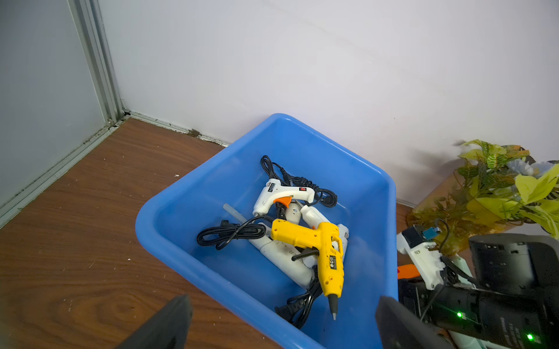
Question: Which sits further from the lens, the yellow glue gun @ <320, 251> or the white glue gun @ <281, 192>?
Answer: The white glue gun.

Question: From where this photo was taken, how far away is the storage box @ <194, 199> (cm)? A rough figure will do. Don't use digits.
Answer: Twenty-seven centimetres.

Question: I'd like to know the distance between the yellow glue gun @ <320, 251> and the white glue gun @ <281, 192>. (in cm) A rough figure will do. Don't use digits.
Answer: Fourteen centimetres.

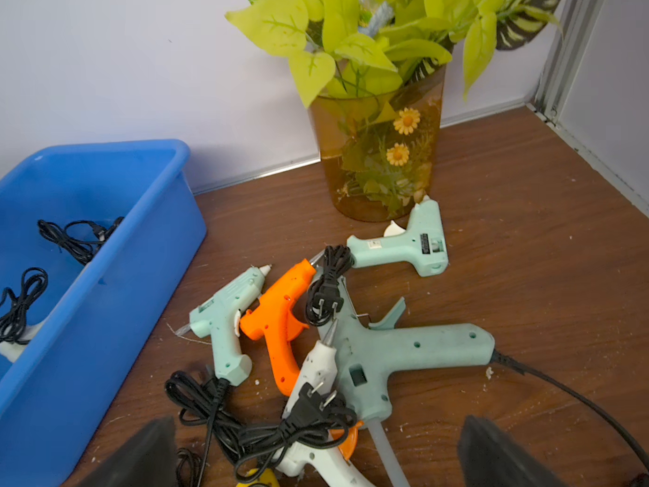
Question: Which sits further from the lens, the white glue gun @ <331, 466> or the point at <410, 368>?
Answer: The point at <410, 368>.

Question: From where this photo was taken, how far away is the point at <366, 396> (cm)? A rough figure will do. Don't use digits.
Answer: Twenty-six centimetres.

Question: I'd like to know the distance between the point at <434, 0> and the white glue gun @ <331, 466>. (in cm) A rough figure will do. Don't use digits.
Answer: Thirty-four centimetres.

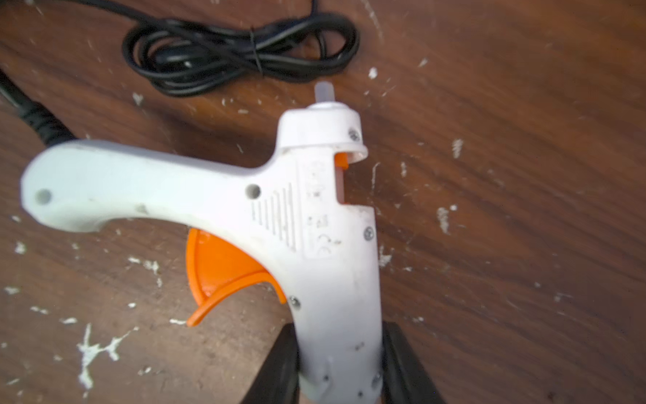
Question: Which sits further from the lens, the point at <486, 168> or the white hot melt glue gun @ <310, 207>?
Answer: The point at <486, 168>.

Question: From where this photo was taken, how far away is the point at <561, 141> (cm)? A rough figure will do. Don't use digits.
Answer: Thirteen centimetres.

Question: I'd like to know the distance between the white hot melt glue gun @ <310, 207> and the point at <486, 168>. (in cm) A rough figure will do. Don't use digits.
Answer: Eleven centimetres.

